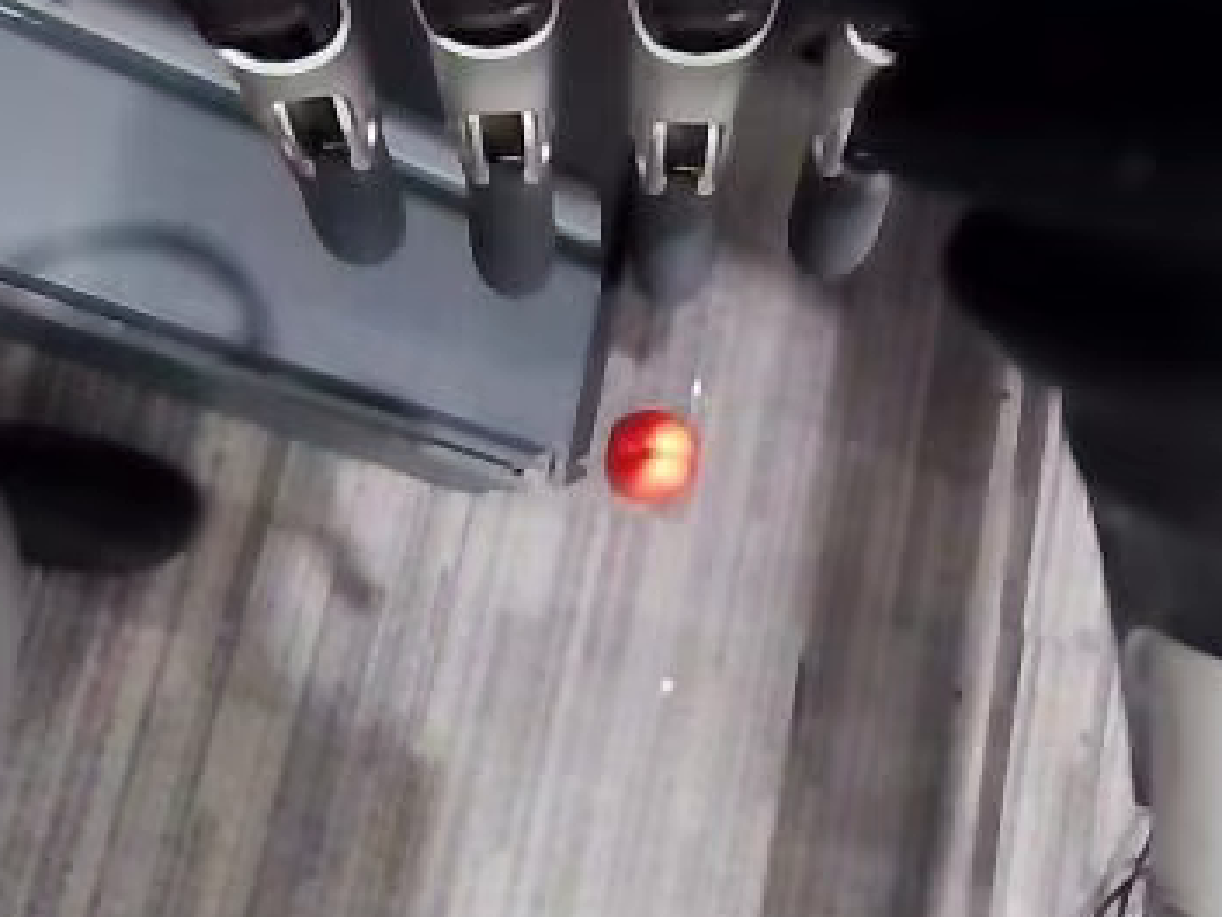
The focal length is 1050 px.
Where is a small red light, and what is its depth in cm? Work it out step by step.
Pixel: (650, 446)
Endpoints: (652, 411), (652, 505)
Apparent size = 505 − 411 = 94 px
Actual size ≈ 6.0 cm
Distance = focal length × actual size ÷ apparent size = 1050 × 6.0 ÷ 94 = 67.0 cm
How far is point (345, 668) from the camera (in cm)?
60.7
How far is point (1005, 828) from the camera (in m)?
0.871
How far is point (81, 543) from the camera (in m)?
0.520
